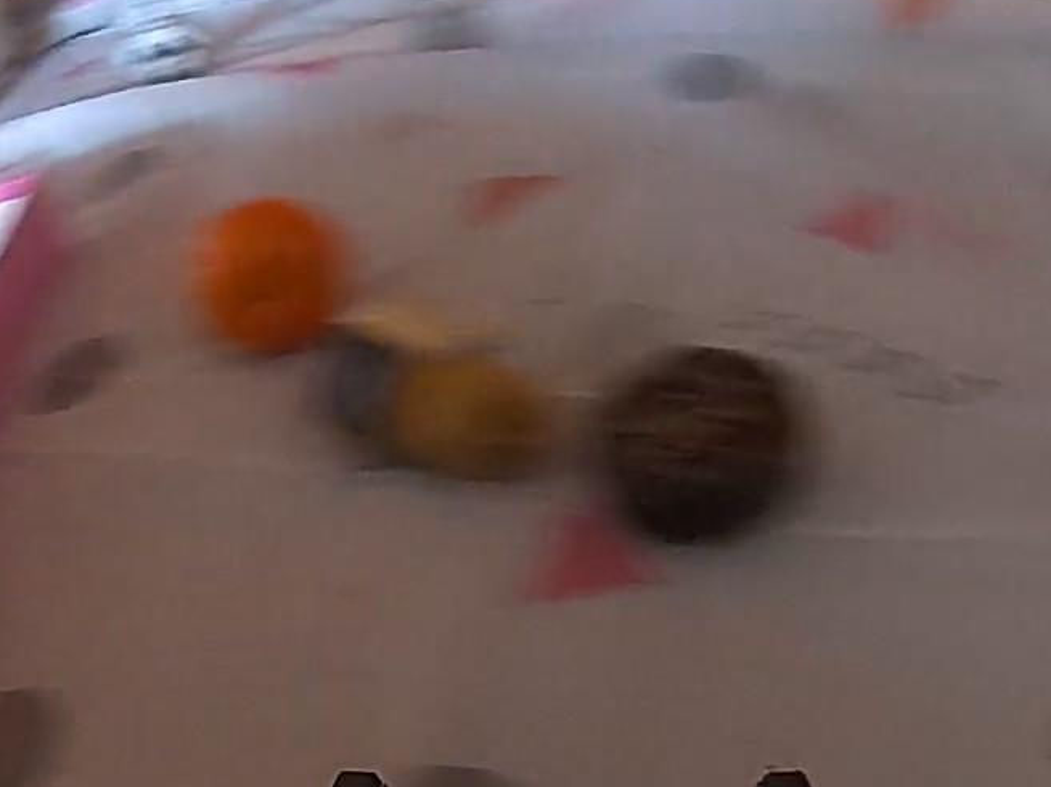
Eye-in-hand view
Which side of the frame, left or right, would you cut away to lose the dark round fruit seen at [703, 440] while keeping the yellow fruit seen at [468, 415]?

right

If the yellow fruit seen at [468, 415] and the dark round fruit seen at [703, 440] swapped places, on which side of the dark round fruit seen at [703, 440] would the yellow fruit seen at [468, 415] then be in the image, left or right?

right

